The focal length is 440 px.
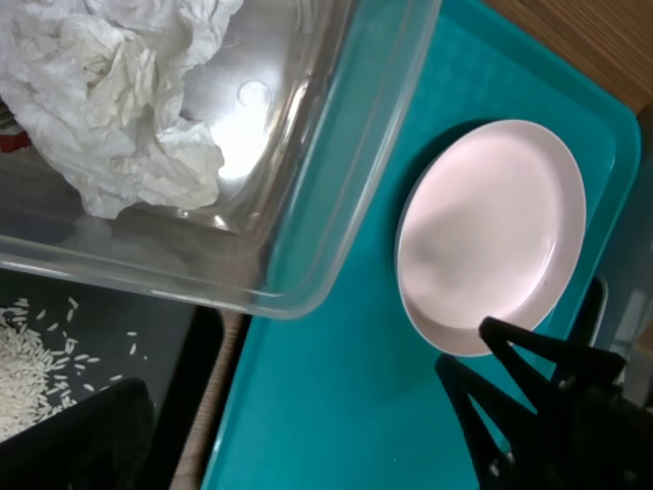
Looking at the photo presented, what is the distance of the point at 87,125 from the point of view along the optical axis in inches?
7.23

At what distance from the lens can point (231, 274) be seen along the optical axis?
0.267 metres

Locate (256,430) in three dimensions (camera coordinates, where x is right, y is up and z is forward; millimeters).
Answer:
(-49, -131, 317)

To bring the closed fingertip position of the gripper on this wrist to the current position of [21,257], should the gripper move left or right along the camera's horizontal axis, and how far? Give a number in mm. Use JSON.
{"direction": "left", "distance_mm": 104}

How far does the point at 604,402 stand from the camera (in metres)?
0.080

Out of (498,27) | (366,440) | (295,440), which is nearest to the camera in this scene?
(498,27)

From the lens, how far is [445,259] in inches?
13.28

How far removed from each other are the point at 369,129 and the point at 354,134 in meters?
0.019

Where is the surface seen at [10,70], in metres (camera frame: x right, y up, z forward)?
(-0.116, 0.065, 0.172)

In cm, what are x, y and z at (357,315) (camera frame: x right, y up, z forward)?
(2.3, -5.1, 32.4)

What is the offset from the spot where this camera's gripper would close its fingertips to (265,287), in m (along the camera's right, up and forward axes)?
(-0.033, 0.016, 0.096)

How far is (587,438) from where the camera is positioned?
0.086m

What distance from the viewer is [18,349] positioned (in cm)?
24.6

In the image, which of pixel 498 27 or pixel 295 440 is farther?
pixel 295 440

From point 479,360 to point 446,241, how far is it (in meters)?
0.124

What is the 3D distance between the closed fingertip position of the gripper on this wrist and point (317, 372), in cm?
23.7

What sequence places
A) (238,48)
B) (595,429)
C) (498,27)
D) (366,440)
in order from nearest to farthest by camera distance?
1. (595,429)
2. (238,48)
3. (498,27)
4. (366,440)

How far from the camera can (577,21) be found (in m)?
0.336

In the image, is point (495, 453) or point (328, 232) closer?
point (328, 232)

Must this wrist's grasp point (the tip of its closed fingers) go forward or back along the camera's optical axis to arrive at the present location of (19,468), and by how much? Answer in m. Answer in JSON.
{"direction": "back", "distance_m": 0.031}

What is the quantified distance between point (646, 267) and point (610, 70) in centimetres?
17.5

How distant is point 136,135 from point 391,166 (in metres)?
0.164

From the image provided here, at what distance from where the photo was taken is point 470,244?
0.342m

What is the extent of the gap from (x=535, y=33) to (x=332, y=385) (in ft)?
1.013

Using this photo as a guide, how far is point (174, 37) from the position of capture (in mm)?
189

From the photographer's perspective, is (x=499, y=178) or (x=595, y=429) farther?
(x=499, y=178)

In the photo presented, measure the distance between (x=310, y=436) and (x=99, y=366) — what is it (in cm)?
15.7
